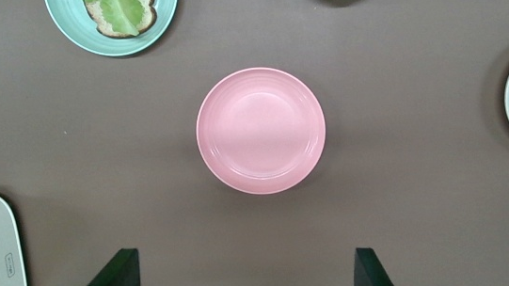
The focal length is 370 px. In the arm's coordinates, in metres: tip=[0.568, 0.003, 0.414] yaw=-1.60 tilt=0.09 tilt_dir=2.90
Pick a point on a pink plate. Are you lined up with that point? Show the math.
Pink plate: pixel (261, 119)
Going straight down, the gripper lands at: (269, 111)
Gap right in the picture ≈ -0.015 m
Gap up in the picture ≈ -0.013 m
Picture right, in the arm's axes = (cos(yaw), sin(yaw)) = (cos(-1.60), sin(-1.60)) = (-0.029, -1.000)
Picture up, in the arm's axes = (-sin(yaw), cos(yaw)) = (1.000, -0.029)
Move = gap right * picture right + gap up * picture up = -0.015 * (-0.029, -1.000) + (-0.013) * (1.000, -0.029) = (-0.013, 0.015) m
Target = tip + move = (0.568, 0.003) + (-0.013, 0.015) = (0.555, 0.018) m
Length of the move = sqrt((-0.013)^2 + 0.015^2) = 0.01985 m
Lined up (within 0.02 m)? 0.01985 < 0.02, so yes
